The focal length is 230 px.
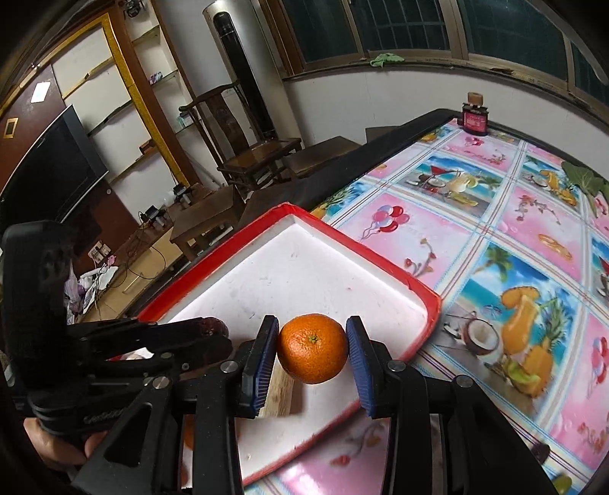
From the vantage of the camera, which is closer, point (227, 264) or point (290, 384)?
point (290, 384)

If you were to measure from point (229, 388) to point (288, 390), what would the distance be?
8.2cm

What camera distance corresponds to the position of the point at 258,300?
0.22 meters

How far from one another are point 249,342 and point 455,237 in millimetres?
215

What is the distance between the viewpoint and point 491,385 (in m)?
0.11

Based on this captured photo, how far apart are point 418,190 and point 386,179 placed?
52 millimetres

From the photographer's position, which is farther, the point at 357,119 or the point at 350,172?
the point at 357,119

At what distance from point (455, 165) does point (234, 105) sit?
165.9 centimetres

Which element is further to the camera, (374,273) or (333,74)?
(333,74)

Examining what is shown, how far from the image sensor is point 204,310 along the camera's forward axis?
230mm

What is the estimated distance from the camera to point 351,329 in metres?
0.11

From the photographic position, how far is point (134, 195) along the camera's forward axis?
1.44 metres

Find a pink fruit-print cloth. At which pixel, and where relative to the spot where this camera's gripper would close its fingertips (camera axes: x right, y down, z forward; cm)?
(495,213), offset (21.5, -9.4, 7.9)

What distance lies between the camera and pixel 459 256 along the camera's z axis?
19.1cm

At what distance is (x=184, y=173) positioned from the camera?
157.2 cm

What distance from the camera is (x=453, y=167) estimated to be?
0.28 meters

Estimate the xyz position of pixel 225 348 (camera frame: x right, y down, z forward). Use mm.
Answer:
(-59, 59, 145)

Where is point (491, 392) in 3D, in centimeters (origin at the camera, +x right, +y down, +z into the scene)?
(12.9, 9.3, 11.0)
